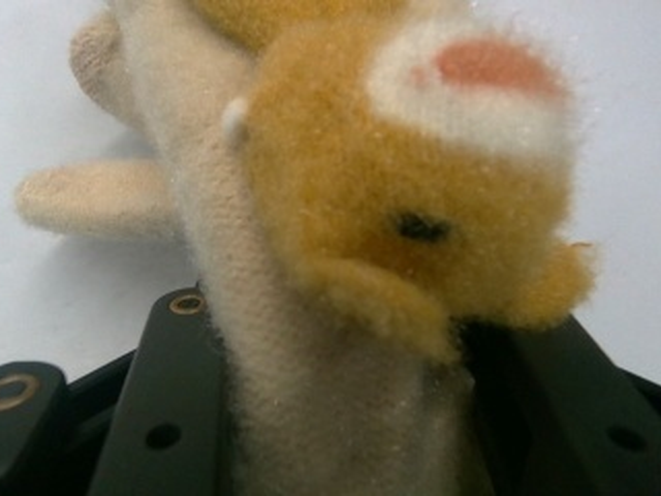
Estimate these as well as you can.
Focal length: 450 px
Which one is more in the foreground, the surface at <645, 116> or the surface at <300, 321>?
The surface at <300, 321>
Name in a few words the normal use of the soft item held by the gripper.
Playing or cuddling.
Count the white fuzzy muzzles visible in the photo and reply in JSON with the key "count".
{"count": 1}
The plush toy at <405, 195> — depth?
5.5cm
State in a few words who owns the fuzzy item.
Can't tell from the photo.
